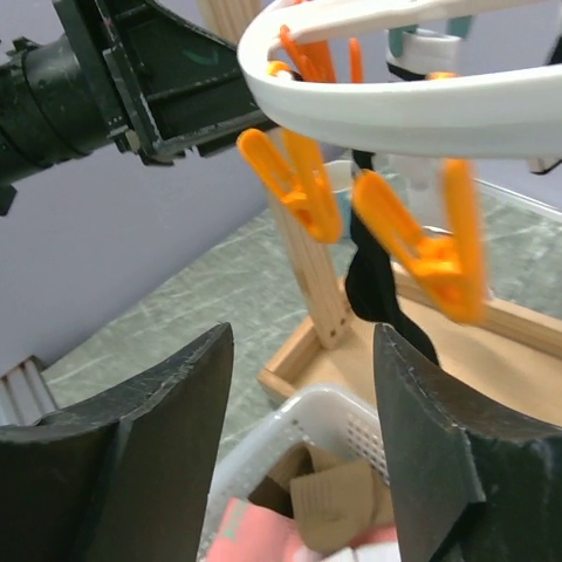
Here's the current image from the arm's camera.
Give the lateral move that would center the gripper on the white basket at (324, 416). (Unit: inches) Answer in JSON. Positive means left.
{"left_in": -0.5}

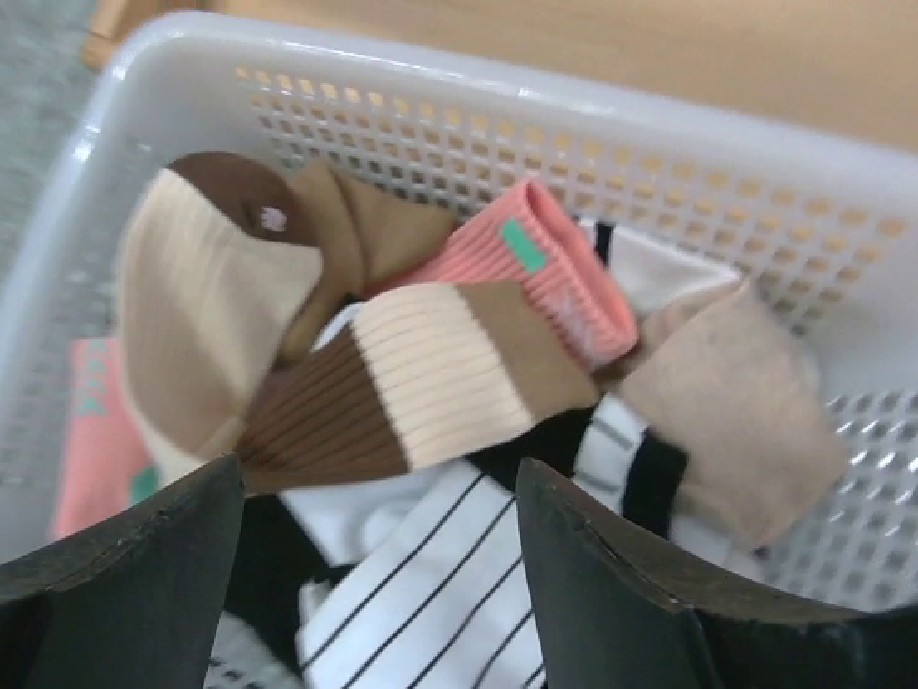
Give the lateral move that would center the gripper on the white basket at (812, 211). (Unit: inches) Answer in JSON. Count left as positive.
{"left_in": -5.3}

